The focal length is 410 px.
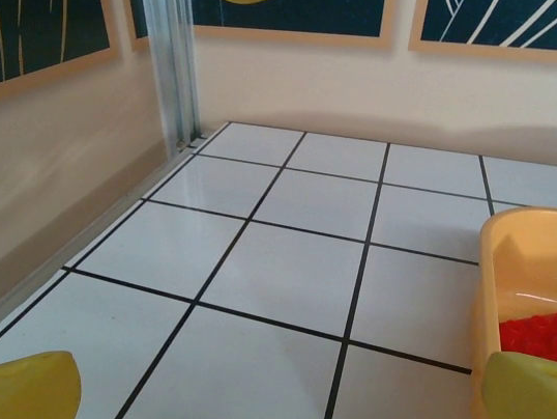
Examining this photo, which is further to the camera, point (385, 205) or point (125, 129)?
point (125, 129)

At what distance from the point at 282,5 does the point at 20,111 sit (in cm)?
28.3

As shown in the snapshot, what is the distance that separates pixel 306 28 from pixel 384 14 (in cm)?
8.3

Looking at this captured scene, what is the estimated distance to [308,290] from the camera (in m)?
0.28

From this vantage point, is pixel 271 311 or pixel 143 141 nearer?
pixel 271 311

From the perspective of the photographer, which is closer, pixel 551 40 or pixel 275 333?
pixel 275 333

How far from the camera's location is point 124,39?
0.43m

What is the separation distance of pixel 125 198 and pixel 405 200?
10.18 inches

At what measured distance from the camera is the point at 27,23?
320 millimetres

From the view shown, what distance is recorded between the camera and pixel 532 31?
0.39 metres

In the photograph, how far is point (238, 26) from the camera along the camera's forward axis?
47.3 cm

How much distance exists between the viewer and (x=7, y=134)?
31.4cm

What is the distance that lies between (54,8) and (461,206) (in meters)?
0.39

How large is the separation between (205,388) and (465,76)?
1.293ft

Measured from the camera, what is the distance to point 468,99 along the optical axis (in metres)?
0.44

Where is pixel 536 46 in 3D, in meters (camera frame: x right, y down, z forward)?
(0.249, -0.157, 0.399)

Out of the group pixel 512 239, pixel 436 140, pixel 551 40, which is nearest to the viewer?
pixel 512 239

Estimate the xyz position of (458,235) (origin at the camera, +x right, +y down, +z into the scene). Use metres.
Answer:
(0.145, 0.022, 0.332)

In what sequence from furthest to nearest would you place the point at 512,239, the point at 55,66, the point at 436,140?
the point at 436,140, the point at 55,66, the point at 512,239

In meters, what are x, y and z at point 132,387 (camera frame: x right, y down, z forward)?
(-0.078, 0.095, 0.213)

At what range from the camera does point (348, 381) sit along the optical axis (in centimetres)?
21.9

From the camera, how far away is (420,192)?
388 millimetres

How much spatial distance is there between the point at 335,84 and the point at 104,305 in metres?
0.34
